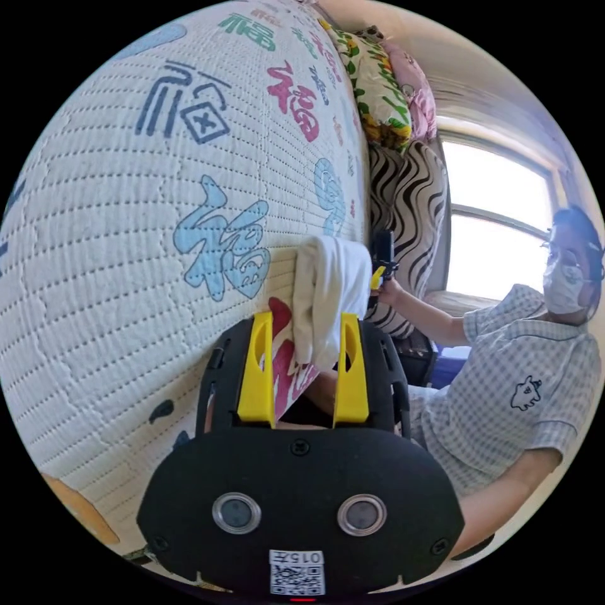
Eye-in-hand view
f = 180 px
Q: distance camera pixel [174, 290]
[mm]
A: 96 millimetres.
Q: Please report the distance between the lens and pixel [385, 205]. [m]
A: 0.962 metres.
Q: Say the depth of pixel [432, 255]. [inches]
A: 33.6 inches.
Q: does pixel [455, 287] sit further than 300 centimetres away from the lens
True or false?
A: False.
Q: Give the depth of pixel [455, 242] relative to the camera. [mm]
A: 1285 millimetres.
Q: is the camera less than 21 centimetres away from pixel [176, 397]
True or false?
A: True.
